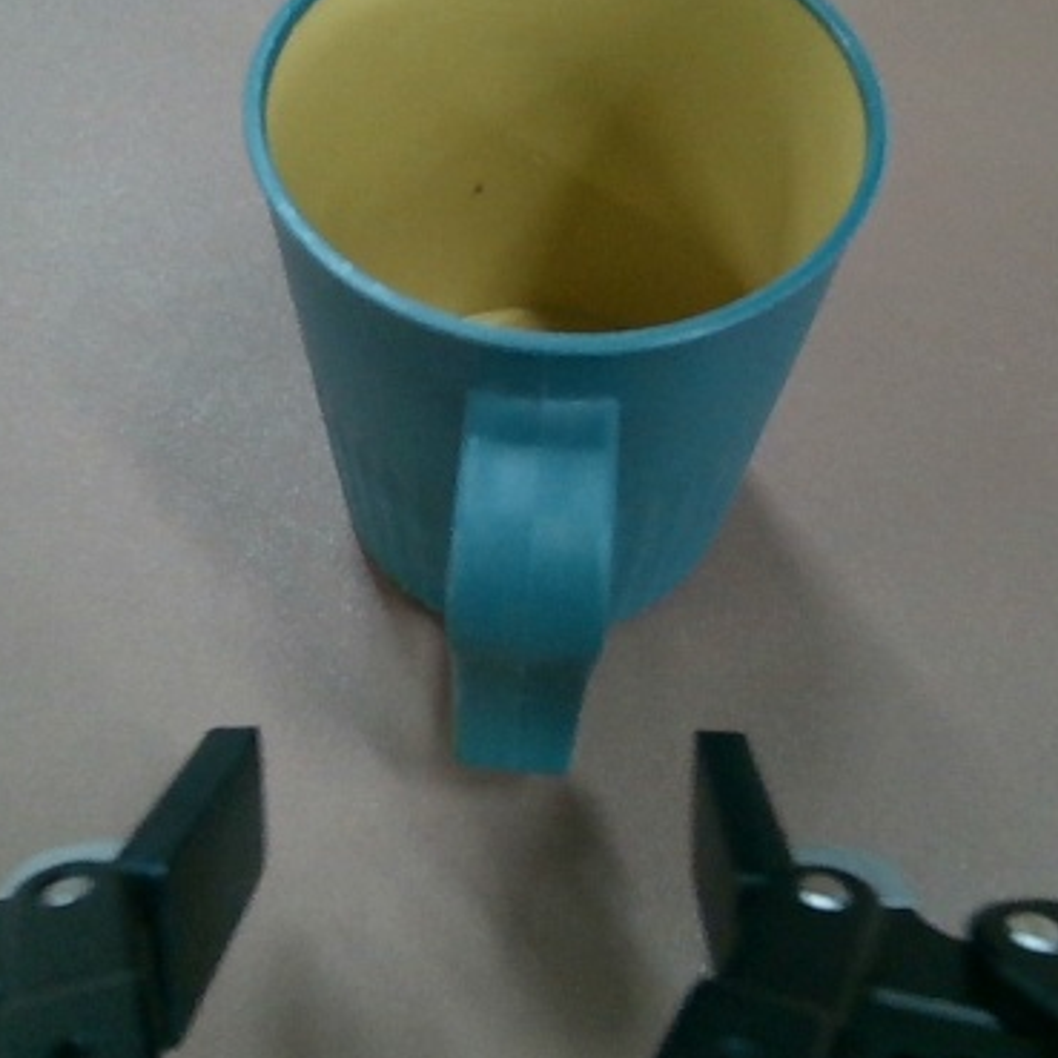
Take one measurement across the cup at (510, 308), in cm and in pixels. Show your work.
Physical span ≈ 7.2 cm
Edges: (266, 195), (760, 425)
Apparent span = sqrt((760 - 266)^2 + (425 - 195)^2) = 545 px
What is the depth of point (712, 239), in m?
0.202
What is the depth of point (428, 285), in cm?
22.3
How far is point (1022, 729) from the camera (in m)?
0.198
